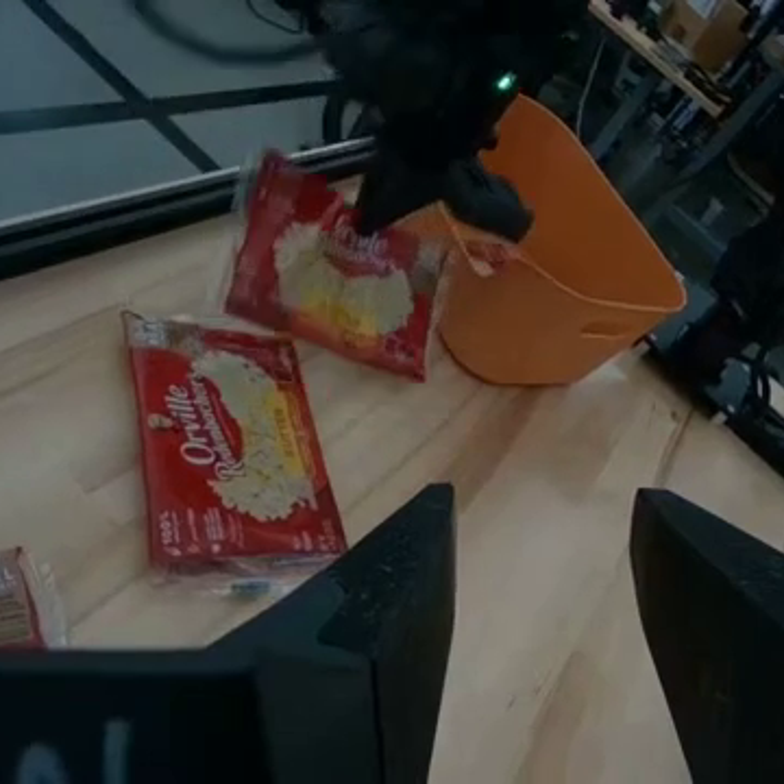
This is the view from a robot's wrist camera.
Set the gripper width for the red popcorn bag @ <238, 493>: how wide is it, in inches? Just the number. 3.9
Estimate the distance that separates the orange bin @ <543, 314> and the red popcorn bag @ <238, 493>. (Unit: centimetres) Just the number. 24.5
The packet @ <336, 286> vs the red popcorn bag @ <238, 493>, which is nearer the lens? red popcorn bag
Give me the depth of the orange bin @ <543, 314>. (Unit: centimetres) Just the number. 50.2
